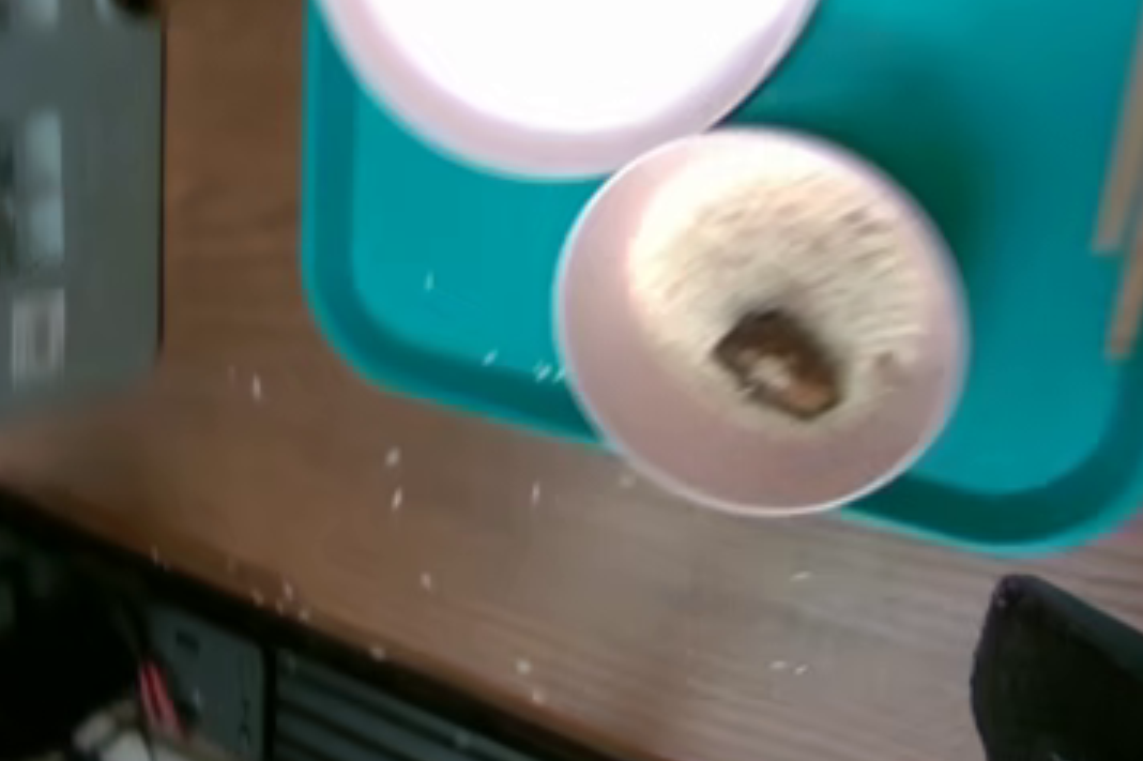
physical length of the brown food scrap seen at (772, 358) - 0.04 m
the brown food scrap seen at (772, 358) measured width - 0.03 m
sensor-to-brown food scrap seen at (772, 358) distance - 0.33 m
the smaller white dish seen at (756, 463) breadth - 0.12 m
